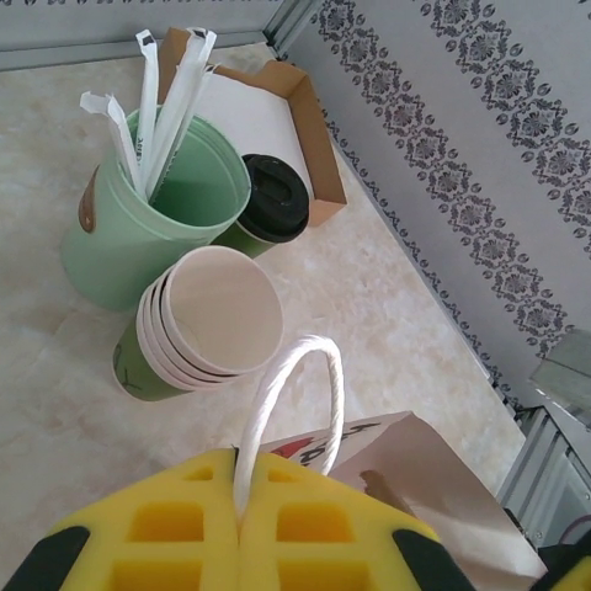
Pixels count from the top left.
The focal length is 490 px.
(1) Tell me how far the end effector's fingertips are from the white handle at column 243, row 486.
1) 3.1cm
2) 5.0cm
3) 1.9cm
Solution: 3
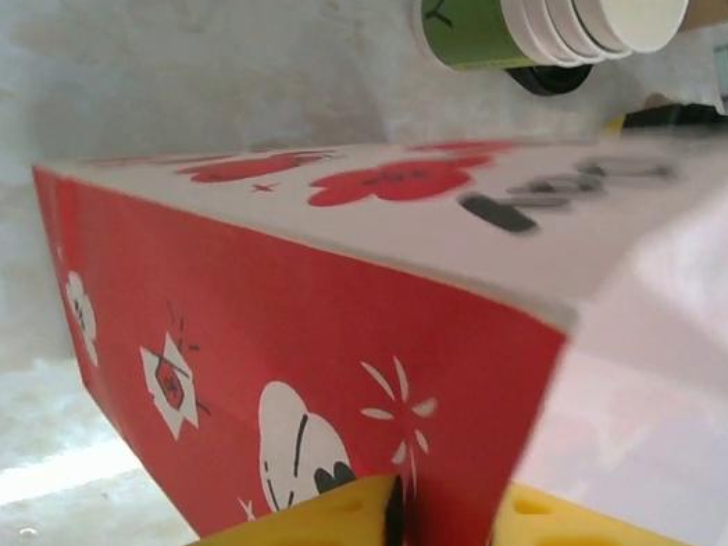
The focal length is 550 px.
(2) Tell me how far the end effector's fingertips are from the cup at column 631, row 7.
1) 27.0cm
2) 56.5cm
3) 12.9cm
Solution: 1
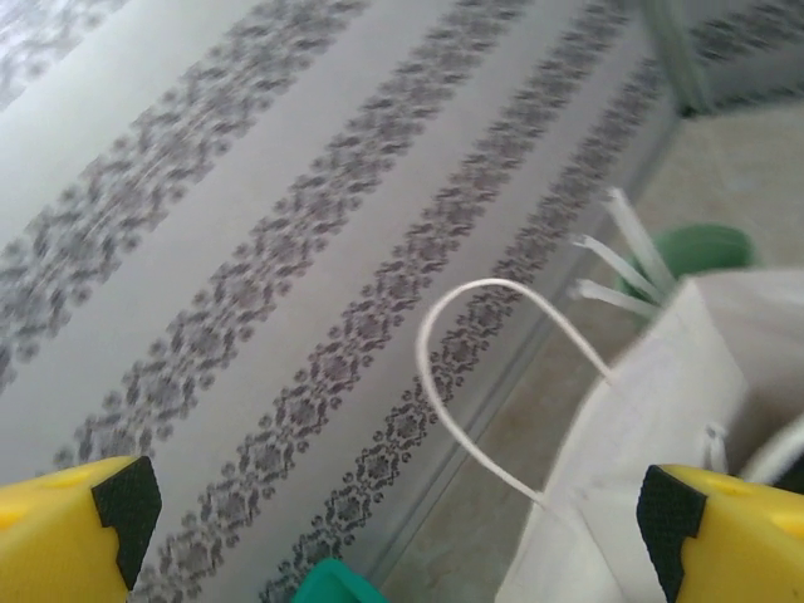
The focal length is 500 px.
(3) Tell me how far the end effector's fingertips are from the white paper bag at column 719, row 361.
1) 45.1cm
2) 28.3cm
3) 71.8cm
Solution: 2
